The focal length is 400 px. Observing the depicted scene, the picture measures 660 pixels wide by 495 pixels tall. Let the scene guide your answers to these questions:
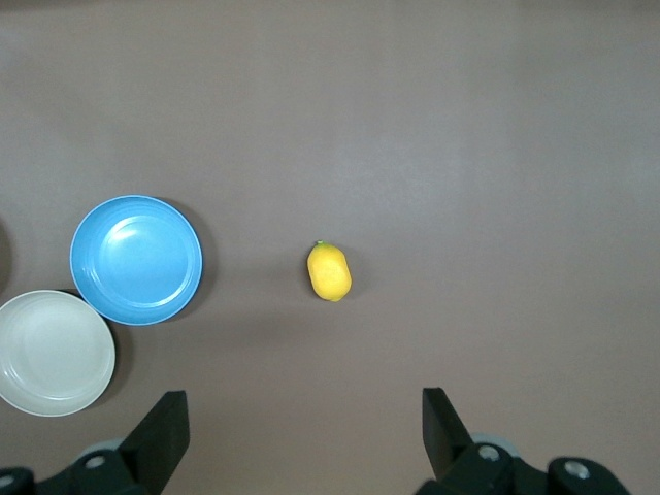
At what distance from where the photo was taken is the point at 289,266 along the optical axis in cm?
63.0

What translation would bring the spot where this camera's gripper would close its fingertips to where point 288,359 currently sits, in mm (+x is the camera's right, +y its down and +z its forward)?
(-60, 117, 476)

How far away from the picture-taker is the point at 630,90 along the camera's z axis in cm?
61.6

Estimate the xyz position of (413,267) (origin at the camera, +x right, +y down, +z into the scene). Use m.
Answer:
(0.128, 0.029, 0.632)

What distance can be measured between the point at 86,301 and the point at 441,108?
625 millimetres

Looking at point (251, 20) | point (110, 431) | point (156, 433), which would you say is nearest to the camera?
point (156, 433)

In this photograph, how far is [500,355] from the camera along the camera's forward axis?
2.115 feet

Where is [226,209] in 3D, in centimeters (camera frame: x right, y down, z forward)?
(-16.5, -6.1, 62.2)

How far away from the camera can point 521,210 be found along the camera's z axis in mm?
628

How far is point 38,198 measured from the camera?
2.022 feet

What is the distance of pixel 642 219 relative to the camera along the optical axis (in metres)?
0.631

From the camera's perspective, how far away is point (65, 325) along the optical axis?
0.624 metres

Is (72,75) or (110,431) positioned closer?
(72,75)

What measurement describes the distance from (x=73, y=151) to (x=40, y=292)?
22.3 cm

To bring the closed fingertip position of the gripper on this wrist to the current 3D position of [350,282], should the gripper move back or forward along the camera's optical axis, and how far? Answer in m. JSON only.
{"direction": "forward", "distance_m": 0.417}

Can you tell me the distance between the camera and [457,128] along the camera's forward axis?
61.7 cm

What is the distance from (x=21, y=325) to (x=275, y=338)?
1.312 feet

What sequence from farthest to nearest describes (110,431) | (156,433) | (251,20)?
1. (110,431)
2. (251,20)
3. (156,433)

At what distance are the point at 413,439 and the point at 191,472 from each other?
369 mm

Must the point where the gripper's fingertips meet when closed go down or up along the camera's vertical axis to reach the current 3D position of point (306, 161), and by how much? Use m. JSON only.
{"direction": "up", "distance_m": 0.195}

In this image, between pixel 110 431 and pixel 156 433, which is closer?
pixel 156 433

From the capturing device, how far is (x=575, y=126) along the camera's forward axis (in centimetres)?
61.9

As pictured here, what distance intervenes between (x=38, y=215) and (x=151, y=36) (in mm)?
327

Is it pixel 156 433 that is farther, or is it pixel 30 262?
pixel 30 262

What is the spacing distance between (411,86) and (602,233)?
384 mm

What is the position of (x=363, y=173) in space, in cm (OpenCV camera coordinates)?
(4.8, -11.7, 62.0)

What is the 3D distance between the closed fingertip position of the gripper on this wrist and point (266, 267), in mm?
475
